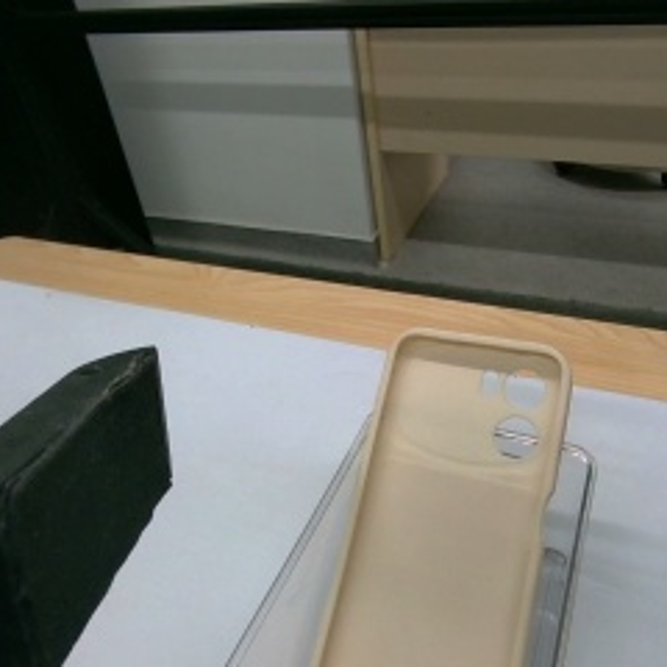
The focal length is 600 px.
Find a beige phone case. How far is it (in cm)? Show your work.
Pixel: (434, 593)
Edges: (359, 493), (540, 524)
Size in pixels = √((540 - 359)² + (524 - 493)²) = 184 px
True size ≈ 7.6 cm
Depth = focal length × true size / size in pixels = 600 × 7.6 / 184 = 24.8 cm
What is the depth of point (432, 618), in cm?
23.7
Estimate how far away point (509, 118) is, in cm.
133.3
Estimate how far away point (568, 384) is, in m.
0.247
